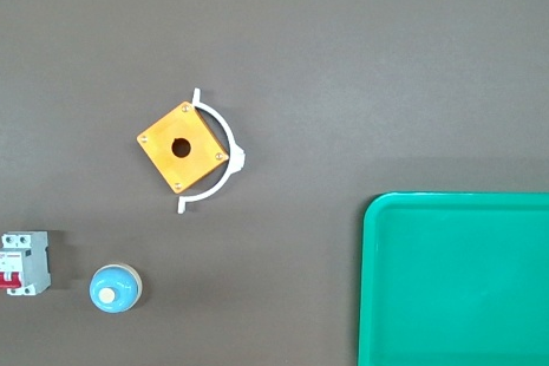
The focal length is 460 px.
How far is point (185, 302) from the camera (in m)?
0.603
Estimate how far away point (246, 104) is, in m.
0.559
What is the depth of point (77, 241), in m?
0.593
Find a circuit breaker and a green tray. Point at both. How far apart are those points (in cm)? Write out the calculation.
Circuit breaker: pixel (20, 261), depth ≈ 53.5 cm
Green tray: pixel (495, 295), depth ≈ 58.6 cm
Offset in the image plane ≈ 58.7 cm
Depth offset = 58.6 - 53.5 = 5.1 cm
Total distance = sqrt(offset in the image plane^2 + depth offset^2) = sqrt(58.7^2 + 5.1^2) = 58.9 cm
